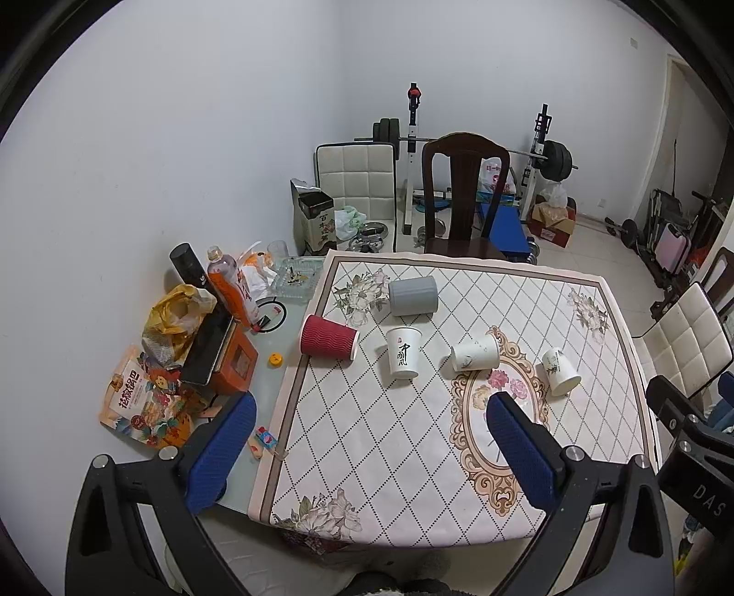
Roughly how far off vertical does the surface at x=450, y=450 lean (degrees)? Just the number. 90
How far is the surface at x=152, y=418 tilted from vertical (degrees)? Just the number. 35
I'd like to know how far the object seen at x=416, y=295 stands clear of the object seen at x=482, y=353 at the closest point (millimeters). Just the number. 110
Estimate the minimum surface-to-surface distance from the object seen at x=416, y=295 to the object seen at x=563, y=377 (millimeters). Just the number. 266
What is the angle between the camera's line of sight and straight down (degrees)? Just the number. 42
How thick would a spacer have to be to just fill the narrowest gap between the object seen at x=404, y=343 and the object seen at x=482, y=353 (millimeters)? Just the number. 65
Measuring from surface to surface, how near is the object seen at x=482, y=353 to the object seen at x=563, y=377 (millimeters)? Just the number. 120
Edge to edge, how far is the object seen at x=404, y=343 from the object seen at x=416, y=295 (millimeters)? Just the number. 65
